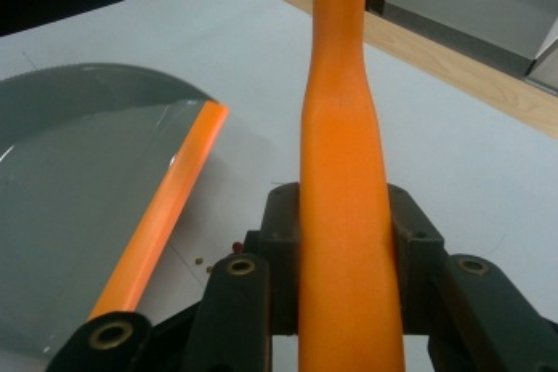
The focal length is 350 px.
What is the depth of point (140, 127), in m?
0.245
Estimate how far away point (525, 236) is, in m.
0.240
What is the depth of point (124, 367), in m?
0.050
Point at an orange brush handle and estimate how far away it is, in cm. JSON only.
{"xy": [350, 318], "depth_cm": 7.3}
